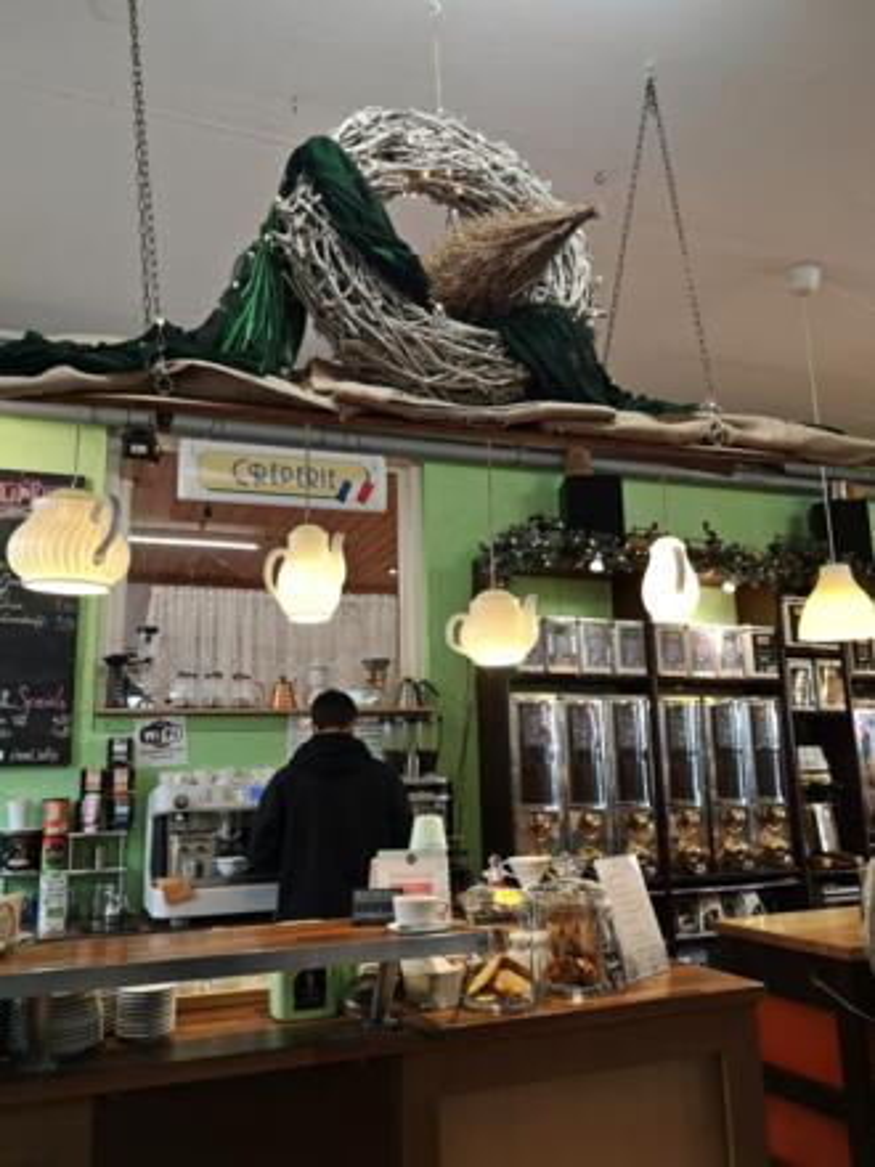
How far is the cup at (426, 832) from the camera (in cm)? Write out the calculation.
Edges: (428, 813), (428, 854)
Physical size ~ 9.9 cm
Size in pixels = 854 - 813 = 41 px
Focal length ~ 910 px
Distance from the camera = focal length * physical size / size in pixels = 910 * 9.9 / 41 = 219.7 cm
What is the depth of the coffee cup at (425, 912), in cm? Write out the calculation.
Edges: (393, 913), (450, 912)
Physical size ~ 13.2 cm
Size in pixels = sqrt((450 - 393)**2 + (913 - 912)**2) = 57 px
Distance from the camera = focal length * physical size / size in pixels = 910 * 13.2 / 57 = 210.7 cm
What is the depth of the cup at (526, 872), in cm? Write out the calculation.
Edges: (505, 863), (550, 863)
Physical size ~ 11.7 cm
Size in pixels = 550 - 505 = 45 px
Distance from the camera = focal length * physical size / size in pixels = 910 * 11.7 / 45 = 236.6 cm
